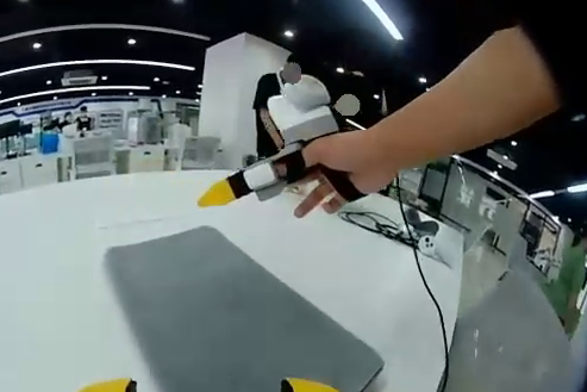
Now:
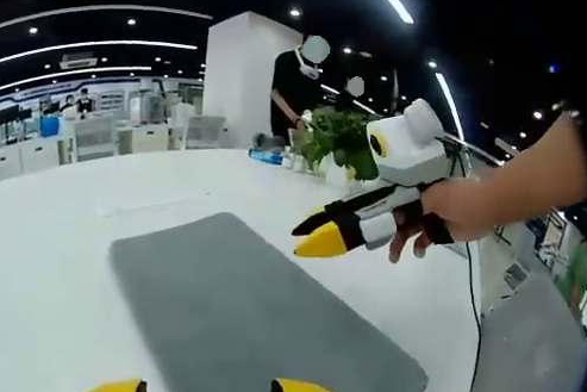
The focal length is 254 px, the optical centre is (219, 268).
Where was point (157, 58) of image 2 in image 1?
[156, 79]
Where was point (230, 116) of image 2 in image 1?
[225, 137]
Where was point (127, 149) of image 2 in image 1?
[124, 169]
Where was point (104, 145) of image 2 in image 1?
[101, 164]
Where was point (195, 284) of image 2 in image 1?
[176, 283]
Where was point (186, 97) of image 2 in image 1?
[183, 117]
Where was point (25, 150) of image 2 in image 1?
[25, 166]
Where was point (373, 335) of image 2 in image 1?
[333, 327]
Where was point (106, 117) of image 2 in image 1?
[105, 136]
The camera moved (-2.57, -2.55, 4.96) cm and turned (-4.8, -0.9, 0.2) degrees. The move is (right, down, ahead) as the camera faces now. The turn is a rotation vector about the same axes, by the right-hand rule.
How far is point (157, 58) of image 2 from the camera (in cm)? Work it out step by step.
In image 1: (156, 79)
Lens distortion: too large to triangulate
Depth by eye ≈ 439.5 cm
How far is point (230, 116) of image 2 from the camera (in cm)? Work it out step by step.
In image 1: (225, 137)
Lens distortion: too large to triangulate
Depth by eye ≈ 300.3 cm
